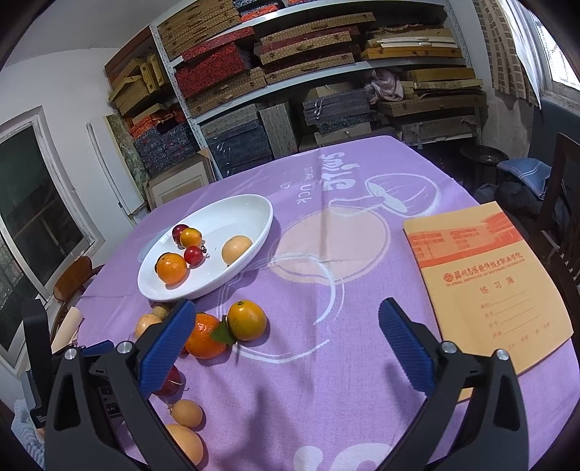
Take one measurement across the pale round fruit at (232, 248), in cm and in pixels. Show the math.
Real size: about 4.2 cm
Endpoints: (223, 259), (245, 236)
Size in the image = sqrt((245 - 223)^2 + (259 - 236)^2) = 32 px
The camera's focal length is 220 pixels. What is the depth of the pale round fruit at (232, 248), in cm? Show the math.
Depth = focal length * real size / size in the image = 220 * 4.2 / 32 = 28.9 cm
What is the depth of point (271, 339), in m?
0.195
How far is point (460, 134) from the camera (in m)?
0.946
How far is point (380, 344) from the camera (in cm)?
15.5
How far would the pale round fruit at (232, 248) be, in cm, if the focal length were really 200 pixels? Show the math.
Depth = focal length * real size / size in the image = 200 * 4.2 / 32 = 26.2 cm
